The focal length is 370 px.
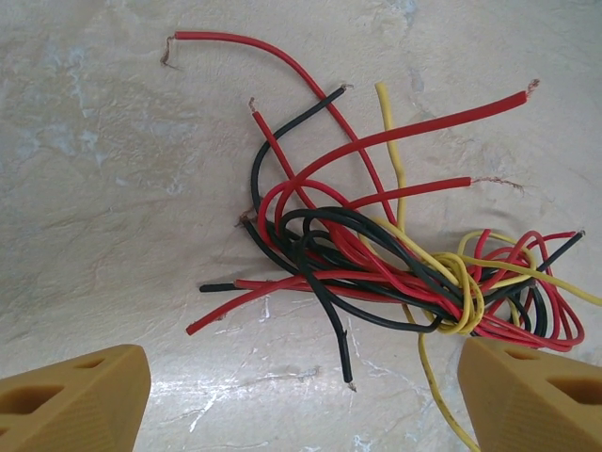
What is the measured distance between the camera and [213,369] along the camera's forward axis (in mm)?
163

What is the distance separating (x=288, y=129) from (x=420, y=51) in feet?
0.322

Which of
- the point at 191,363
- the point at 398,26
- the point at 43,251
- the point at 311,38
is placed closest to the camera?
the point at 43,251

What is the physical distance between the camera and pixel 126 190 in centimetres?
14.9

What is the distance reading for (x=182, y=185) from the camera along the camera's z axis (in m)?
0.158

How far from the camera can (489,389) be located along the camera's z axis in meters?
0.081

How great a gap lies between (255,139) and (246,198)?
0.090 feet

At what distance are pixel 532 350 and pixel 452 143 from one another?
160 millimetres

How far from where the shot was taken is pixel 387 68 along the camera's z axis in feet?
0.651

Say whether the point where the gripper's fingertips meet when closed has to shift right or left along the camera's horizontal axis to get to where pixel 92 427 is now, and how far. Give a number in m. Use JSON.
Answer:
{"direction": "left", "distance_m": 0.041}

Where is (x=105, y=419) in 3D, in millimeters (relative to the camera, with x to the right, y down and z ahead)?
(-40, 41, 76)

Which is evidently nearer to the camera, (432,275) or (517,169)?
(432,275)

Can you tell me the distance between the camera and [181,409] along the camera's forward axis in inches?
6.20

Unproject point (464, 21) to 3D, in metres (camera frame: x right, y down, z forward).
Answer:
(0.101, -0.123, 0.220)

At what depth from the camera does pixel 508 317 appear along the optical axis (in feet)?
0.765

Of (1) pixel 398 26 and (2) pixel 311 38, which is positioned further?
(1) pixel 398 26

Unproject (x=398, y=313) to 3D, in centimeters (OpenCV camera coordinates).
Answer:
(5.6, 4.9, 20.1)

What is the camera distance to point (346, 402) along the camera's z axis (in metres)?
0.189

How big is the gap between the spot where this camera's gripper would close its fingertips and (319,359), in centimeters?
9.6

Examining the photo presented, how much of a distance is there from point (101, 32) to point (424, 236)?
0.604 ft

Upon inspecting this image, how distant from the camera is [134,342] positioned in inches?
5.92

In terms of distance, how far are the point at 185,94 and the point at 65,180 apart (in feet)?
0.196

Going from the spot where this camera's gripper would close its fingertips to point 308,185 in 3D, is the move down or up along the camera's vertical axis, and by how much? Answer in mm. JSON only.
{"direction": "up", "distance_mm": 52}

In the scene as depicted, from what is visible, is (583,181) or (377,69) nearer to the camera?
(377,69)

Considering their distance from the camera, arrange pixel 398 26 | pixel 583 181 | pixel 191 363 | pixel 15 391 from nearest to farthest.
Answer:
pixel 15 391
pixel 191 363
pixel 398 26
pixel 583 181

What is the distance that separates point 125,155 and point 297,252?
8.1 centimetres

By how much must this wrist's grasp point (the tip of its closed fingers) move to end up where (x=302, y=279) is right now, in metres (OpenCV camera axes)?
(0.001, -0.010, 0.066)
